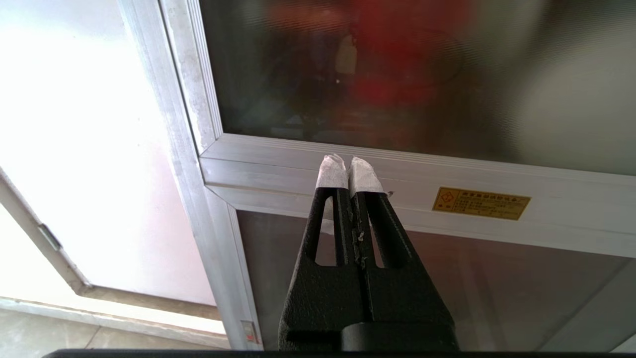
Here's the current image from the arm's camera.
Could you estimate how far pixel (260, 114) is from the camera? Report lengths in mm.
Maybe 305 millimeters.
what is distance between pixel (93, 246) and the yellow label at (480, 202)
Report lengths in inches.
Roughly 39 inches in a straight line.
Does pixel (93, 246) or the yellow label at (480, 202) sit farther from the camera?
It's pixel (93, 246).
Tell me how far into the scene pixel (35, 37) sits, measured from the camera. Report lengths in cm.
Depth: 52 centimeters.
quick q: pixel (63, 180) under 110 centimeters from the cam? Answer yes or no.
Yes.
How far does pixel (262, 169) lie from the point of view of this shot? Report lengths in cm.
33 centimeters or so.
